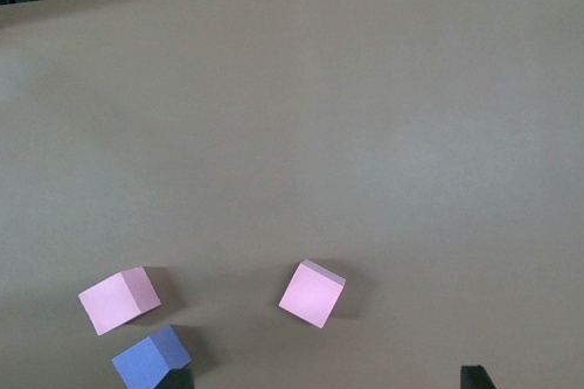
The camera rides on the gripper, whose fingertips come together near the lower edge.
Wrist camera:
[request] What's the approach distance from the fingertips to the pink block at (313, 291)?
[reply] 39 cm from the fingertips.
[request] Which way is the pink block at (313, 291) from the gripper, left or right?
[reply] Left, I think.
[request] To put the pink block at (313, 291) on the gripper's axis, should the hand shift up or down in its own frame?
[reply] You'd move down.
